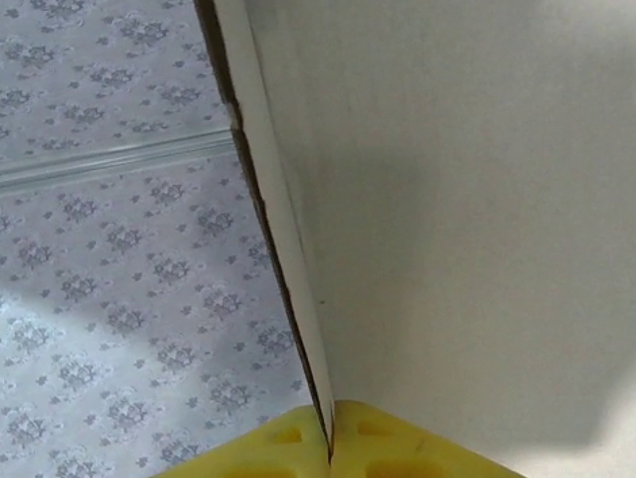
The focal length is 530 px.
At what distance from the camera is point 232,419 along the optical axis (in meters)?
0.634

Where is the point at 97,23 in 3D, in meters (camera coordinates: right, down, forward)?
(-0.233, -0.228, 0.556)

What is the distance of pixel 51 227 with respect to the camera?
0.753 m

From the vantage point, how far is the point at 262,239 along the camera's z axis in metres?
0.710

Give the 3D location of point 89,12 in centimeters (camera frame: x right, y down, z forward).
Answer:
(-23.5, -23.3, 54.2)

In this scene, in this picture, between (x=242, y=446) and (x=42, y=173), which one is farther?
(x=42, y=173)

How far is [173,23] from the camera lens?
1.871 feet

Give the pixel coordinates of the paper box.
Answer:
(500, 180)

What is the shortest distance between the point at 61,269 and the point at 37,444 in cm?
22.6

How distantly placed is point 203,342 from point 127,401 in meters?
0.116

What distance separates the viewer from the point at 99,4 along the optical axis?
0.533 m

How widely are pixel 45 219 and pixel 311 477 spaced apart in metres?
0.795

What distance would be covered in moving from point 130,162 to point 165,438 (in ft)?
1.261

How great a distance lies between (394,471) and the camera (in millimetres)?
72

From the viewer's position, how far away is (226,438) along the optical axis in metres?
0.627

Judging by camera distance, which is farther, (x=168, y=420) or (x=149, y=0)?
(x=168, y=420)

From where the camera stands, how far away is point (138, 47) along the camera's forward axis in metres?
0.596

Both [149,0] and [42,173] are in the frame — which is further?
[42,173]
